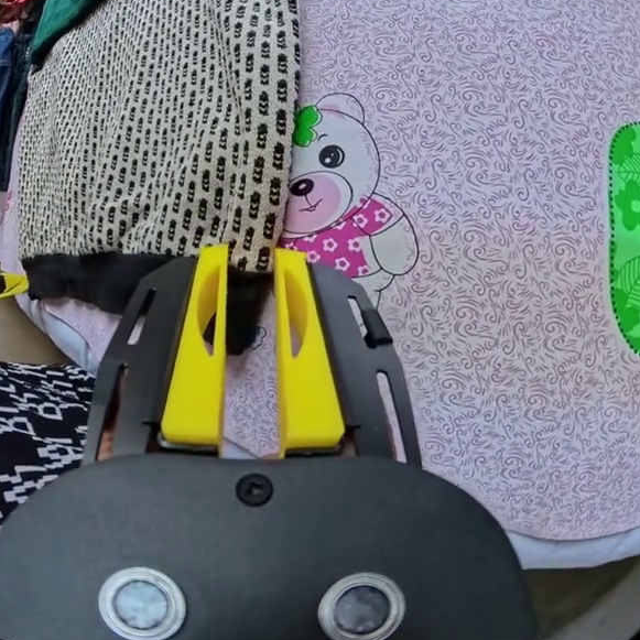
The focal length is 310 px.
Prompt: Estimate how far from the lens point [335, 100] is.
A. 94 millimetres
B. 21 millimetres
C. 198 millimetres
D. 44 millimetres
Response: C.

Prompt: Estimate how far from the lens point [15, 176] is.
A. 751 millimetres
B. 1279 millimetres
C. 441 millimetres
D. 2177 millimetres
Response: C.

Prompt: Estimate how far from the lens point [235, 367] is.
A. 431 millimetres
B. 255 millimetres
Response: B.

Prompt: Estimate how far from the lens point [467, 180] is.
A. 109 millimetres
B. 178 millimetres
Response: B.

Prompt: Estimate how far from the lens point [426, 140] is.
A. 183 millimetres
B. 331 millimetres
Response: A.

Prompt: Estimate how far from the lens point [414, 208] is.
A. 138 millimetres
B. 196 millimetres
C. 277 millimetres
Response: B.

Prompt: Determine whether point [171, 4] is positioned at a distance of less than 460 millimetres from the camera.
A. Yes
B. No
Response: A.

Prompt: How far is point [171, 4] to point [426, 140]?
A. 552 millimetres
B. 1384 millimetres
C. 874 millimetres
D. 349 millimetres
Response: D.

